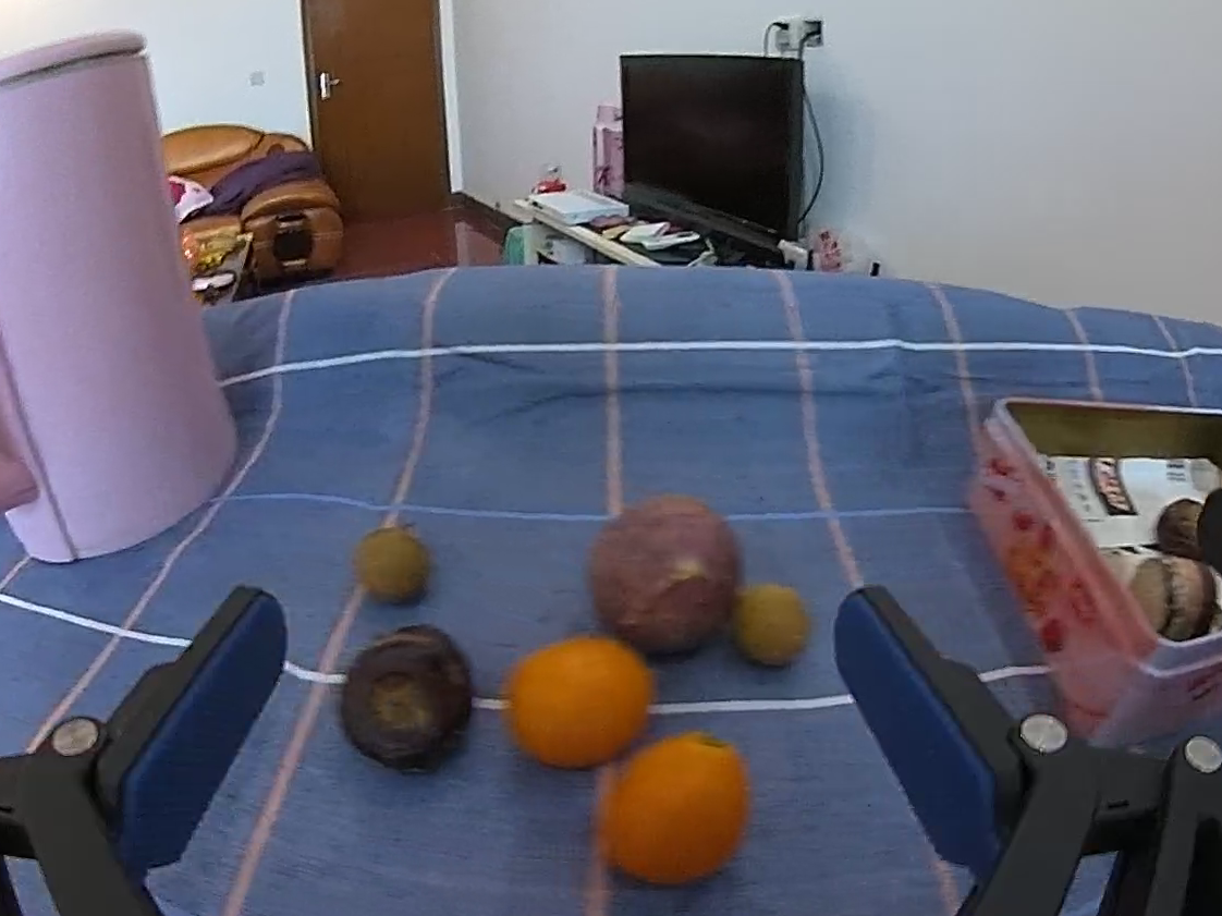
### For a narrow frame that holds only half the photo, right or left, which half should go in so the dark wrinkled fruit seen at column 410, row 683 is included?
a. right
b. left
b

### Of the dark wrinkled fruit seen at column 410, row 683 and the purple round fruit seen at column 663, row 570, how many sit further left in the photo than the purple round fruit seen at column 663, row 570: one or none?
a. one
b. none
a

